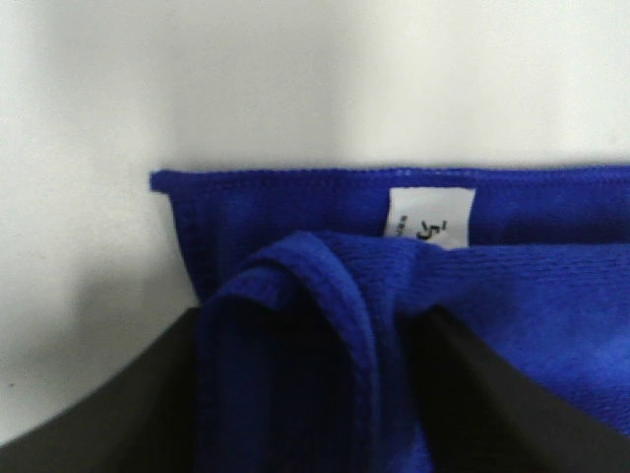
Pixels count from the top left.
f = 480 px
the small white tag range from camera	5.0 in
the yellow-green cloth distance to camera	Not in this picture
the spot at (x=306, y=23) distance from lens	4.9 in
